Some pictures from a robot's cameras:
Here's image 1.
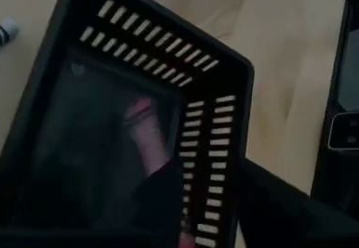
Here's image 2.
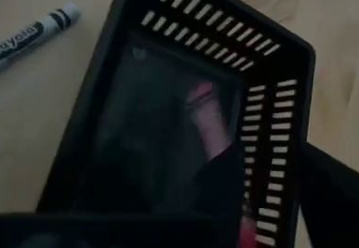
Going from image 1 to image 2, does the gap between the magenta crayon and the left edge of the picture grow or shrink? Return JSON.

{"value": "grow"}

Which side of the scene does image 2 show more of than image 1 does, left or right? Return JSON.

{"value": "left"}

